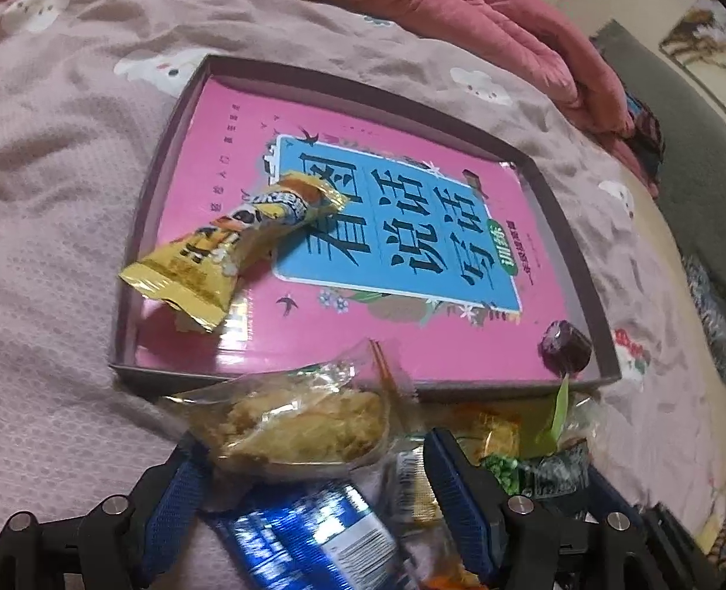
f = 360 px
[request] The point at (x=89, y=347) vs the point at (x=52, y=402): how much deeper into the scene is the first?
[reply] Around 0.024m
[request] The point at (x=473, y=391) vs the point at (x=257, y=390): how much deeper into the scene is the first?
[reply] Around 0.056m
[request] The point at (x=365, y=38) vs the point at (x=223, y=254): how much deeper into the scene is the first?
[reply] Around 0.231m
